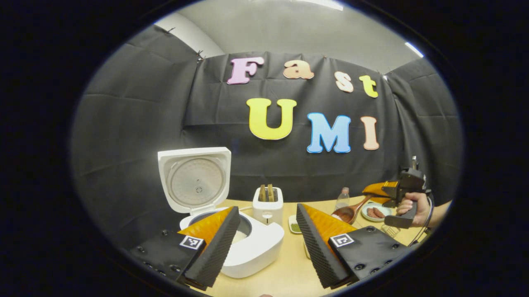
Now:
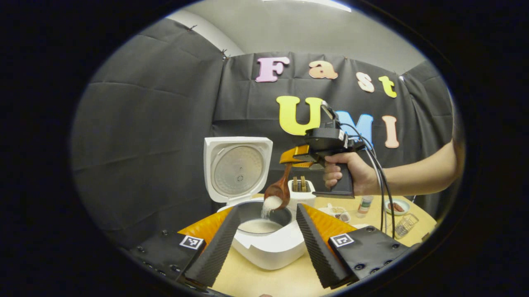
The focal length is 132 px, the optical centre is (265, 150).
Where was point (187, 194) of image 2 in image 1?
[161, 202]
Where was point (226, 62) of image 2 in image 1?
[200, 63]
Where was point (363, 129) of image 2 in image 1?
[340, 131]
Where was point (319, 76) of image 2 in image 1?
[294, 76]
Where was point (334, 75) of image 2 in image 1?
[310, 75]
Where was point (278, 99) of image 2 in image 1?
[249, 101]
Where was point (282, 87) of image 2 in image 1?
[253, 88]
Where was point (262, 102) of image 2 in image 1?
[232, 105]
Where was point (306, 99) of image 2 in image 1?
[277, 101]
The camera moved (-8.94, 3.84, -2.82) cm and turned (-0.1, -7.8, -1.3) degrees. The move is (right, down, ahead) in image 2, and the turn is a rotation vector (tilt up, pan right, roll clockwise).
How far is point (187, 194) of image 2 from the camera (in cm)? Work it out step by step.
Same point in image 1: (161, 202)
Lens distortion: too large to triangulate
Depth ≈ 74.8 cm
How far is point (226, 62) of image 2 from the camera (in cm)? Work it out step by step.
Same point in image 1: (200, 63)
Lens distortion: too large to triangulate
Depth ≈ 98.7 cm
